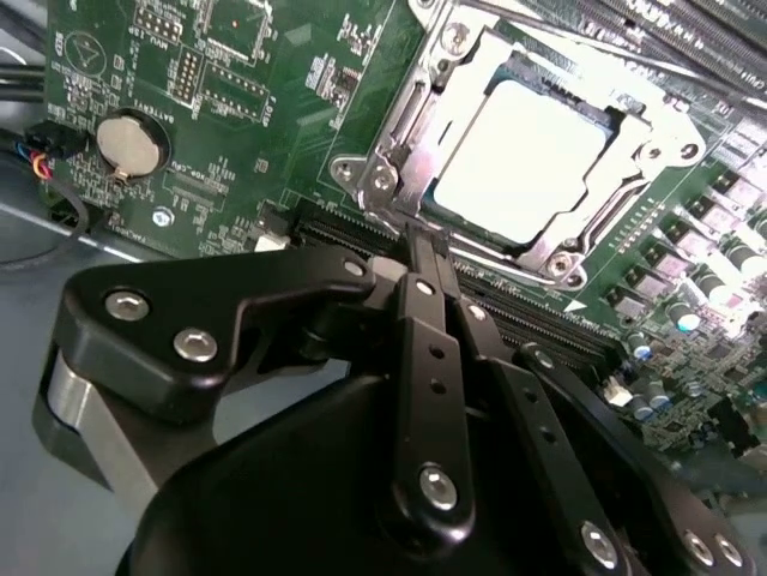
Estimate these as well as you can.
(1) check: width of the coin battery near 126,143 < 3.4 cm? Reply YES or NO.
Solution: YES
